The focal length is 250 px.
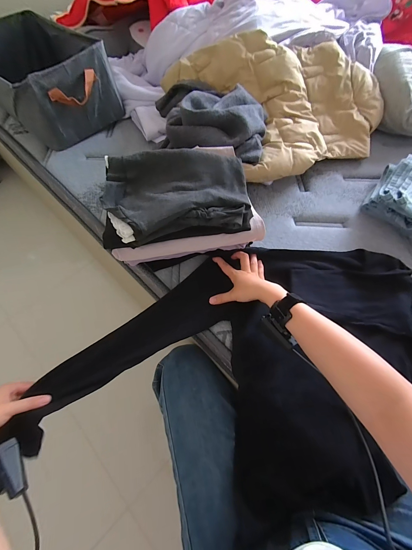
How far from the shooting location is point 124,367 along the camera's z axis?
467mm

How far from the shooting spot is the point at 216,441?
44.4 centimetres

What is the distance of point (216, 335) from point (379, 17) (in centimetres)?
123.7

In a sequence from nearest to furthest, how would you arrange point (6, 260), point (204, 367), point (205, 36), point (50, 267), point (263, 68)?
point (204, 367)
point (263, 68)
point (205, 36)
point (50, 267)
point (6, 260)

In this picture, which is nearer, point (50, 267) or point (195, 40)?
point (195, 40)

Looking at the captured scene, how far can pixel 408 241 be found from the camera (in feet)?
1.930

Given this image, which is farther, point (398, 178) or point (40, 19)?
point (40, 19)

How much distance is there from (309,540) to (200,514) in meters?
0.168

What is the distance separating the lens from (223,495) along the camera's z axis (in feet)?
1.347

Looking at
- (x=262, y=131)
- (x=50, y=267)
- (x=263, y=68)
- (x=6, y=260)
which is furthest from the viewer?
(x=6, y=260)

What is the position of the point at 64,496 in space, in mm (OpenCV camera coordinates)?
(-396, 620, 696)

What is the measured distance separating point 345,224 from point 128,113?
78.9 centimetres

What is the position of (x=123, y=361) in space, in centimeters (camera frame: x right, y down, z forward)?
(-15.6, 16.4, 46.9)

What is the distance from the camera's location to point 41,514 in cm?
65.5

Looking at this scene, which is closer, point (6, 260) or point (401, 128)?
point (401, 128)

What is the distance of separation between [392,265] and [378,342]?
18.7 cm

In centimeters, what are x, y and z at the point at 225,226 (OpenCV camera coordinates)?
(3.6, -9.0, 46.2)

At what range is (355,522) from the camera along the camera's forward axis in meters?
0.400

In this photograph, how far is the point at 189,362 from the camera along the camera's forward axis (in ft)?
1.654

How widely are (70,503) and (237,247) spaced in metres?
0.849

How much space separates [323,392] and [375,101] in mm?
818

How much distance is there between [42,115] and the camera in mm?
674

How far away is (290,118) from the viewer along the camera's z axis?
67.7cm
